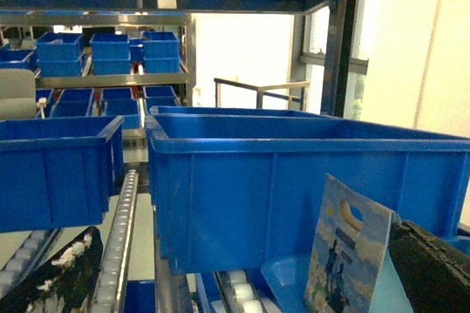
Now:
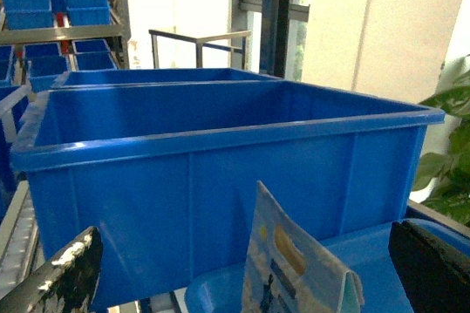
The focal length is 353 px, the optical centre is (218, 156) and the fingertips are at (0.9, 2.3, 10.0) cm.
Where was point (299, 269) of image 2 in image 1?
[357, 228]
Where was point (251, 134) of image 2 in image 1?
[322, 144]
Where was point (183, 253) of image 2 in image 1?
[261, 236]
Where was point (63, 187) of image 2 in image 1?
[186, 168]
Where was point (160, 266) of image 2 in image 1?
[243, 244]
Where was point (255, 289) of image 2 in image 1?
[321, 256]
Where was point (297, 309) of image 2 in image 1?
[356, 255]
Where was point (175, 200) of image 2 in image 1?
[260, 190]
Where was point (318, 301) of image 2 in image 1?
[372, 242]
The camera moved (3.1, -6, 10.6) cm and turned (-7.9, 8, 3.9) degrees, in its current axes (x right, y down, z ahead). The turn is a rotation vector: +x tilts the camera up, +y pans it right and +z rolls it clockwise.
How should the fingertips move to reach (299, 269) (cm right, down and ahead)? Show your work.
In image 1: (357, 228)
Lens distortion: small
With the camera's turn undone = (357, 228) rotated by (7.9, -8, -3.9) degrees = (304, 169)
Shift in y = 169 − 269 = -100 px
Pixels from centre = 169 − 156 = 13 px
Depth = (focal length × move down − pixels from centre × move ahead) ÷ shift = (353 × (-6) − 13 × 10.6) ÷ (-100) = (-2118 − 137.8) ÷ (-100) = -2255.8 ÷ (-100) = 22.6 cm
Right of the camera = (x − centre x) × depth ÷ focal length = (299 − 218) × 22.6 ÷ 353 = 5.2 cm
Down from the camera = (y − centre y) × depth ÷ focal length = (269 − 156) × 22.6 ÷ 353 = 7.2 cm
Offset = (right, down, depth) − fingertips = (5.2, 7.2, 22.6) − (0.9, 2.3, 10.0) = (4.3, 4.9, 12.6) cm
Between the fingers? no
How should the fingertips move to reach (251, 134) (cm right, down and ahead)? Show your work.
In image 1: (322, 144)
Lens distortion: small
With the camera's turn undone = (322, 144) rotated by (7.9, -8, -3.9) degrees = (269, 90)
Shift in y = 90 − 134 = -44 px
Pixels from centre = 90 − 156 = -66 px
Depth = (focal length × move down − pixels from centre × move ahead) ÷ shift = (353 × (-6) − (-66) × 10.6) ÷ (-44) = (-2118 − (-699.6)) ÷ (-44) = -1418.4 ÷ (-44) = 32.2 cm
Right of the camera = (x − centre x) × depth ÷ focal length = (251 − 218) × 32.2 ÷ 353 = 3.0 cm
Down from the camera = (y − centre y) × depth ÷ focal length = (134 − 156) × 32.2 ÷ 353 = -2.0 cm
Offset = (right, down, depth) − fingertips = (3.0, -2.0, 32.2) − (0.9, 2.3, 10.0) = (2.1, -4.3, 22.2) cm
Between the fingers? no
